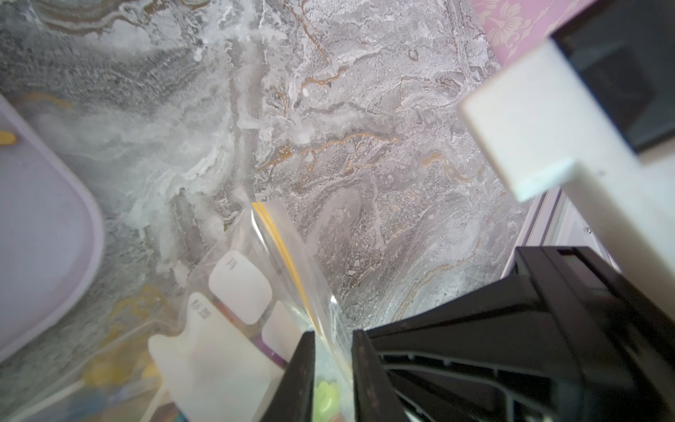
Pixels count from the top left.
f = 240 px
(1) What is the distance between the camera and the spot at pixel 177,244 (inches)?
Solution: It's roughly 4.6 inches from the lens.
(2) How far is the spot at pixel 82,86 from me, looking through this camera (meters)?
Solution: Somewhere near 0.105 meters.
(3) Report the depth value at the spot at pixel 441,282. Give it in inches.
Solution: Maybe 8.0 inches.
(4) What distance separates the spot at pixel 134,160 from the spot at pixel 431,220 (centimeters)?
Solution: Straight line: 20.5 centimeters.
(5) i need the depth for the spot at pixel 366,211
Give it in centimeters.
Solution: Somewhere near 17.4 centimeters.
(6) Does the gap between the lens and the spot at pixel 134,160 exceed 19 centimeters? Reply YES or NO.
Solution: NO
